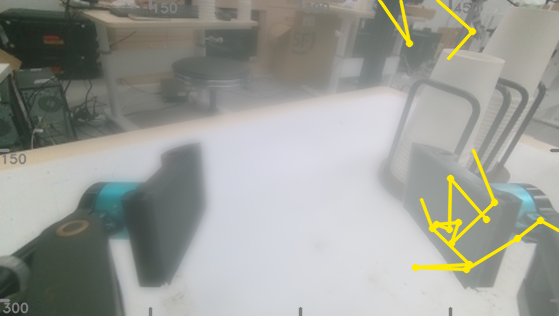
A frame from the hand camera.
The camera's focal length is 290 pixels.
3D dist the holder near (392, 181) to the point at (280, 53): 259.9 cm.
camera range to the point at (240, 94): 236.3 cm.
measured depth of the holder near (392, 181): 32.7 cm.
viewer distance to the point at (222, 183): 30.9 cm.
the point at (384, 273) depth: 23.2 cm.
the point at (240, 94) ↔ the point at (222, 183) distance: 214.3 cm.
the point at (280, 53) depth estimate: 271.3 cm.
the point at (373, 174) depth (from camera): 35.8 cm.
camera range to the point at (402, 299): 21.3 cm.
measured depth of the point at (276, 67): 282.1 cm.
